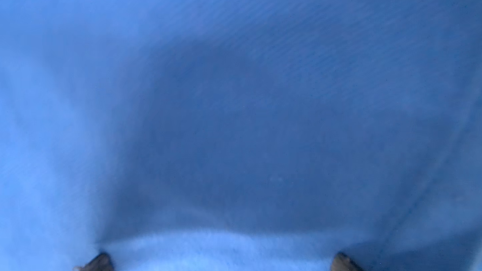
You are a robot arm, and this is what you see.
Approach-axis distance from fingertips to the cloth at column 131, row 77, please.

0.6 inches

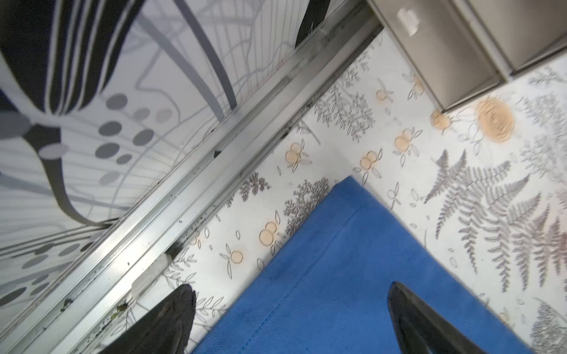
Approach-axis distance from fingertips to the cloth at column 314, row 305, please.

1.1 inches

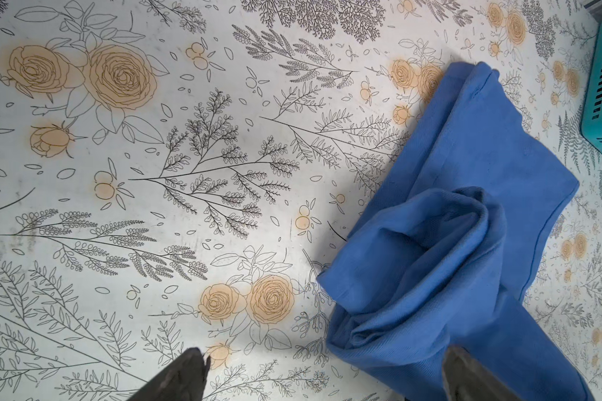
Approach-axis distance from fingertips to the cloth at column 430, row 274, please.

3.0 inches

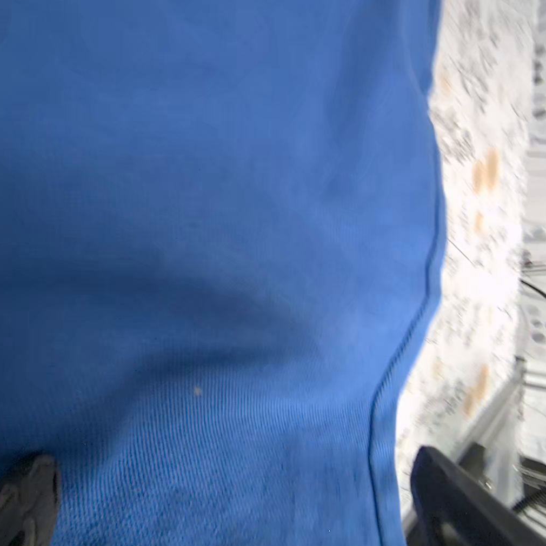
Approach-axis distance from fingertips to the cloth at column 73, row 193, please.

1.1 inches

